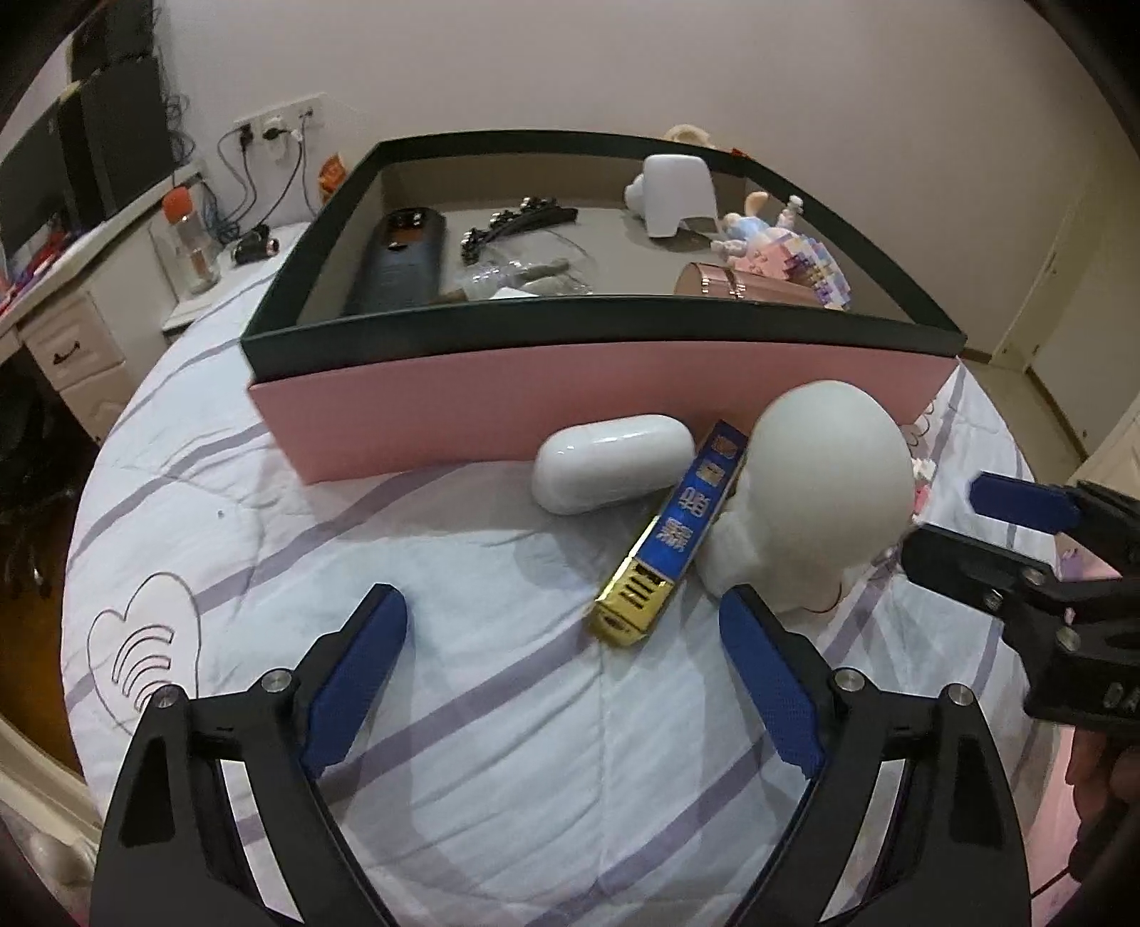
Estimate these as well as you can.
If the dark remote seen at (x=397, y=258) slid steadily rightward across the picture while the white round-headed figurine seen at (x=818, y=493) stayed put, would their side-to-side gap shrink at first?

yes

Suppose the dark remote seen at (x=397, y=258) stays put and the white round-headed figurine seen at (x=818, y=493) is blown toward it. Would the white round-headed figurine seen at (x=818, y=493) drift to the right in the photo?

no

